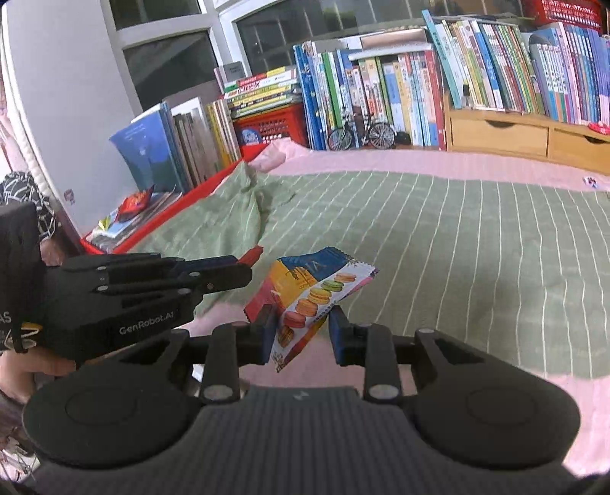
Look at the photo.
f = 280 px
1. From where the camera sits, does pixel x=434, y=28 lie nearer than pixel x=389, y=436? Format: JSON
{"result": false}
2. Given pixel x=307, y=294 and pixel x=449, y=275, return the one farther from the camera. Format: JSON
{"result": "pixel x=449, y=275"}
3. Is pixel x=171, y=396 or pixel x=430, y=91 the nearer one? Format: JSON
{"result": "pixel x=171, y=396"}
